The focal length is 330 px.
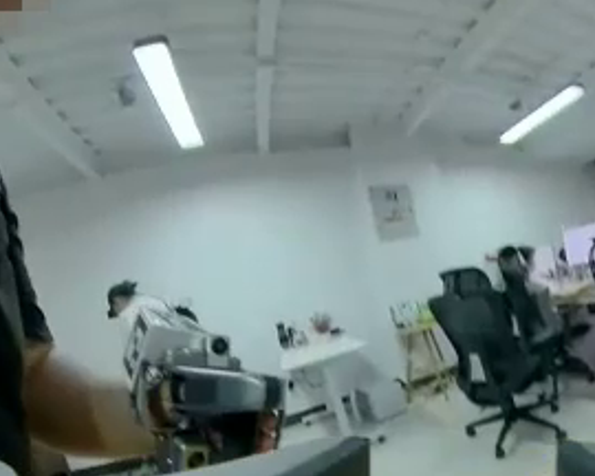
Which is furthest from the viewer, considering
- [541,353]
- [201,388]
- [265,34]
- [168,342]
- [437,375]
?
[437,375]

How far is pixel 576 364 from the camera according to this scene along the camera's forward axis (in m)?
1.779

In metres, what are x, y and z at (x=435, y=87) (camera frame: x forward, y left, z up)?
(2.825, -1.143, 1.436)

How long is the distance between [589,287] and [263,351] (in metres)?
2.946

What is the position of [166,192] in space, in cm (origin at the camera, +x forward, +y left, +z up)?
(360.6, 131.6, 45.3)

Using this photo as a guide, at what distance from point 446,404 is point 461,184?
2594mm

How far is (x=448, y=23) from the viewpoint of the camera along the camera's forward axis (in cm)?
216.7

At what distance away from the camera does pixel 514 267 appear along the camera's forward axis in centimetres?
198.4

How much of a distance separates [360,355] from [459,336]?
5.590 ft

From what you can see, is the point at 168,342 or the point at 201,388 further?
the point at 168,342

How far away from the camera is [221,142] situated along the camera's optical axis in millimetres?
3750

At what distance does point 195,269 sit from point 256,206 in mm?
849

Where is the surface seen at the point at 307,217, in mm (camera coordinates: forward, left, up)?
(3573, -96, 214)

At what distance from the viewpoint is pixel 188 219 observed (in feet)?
11.629

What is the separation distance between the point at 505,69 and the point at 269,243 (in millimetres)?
2850

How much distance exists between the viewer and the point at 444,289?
1.681 meters

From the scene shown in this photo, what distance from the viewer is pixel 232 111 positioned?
10.607 feet

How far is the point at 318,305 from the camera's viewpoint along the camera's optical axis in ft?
10.945

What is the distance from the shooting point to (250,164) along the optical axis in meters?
3.698

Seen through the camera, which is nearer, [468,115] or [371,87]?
[371,87]

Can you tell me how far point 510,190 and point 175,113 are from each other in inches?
147.77

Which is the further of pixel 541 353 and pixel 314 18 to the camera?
pixel 314 18

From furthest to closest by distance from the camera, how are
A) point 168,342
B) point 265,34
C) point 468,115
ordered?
point 468,115 → point 265,34 → point 168,342
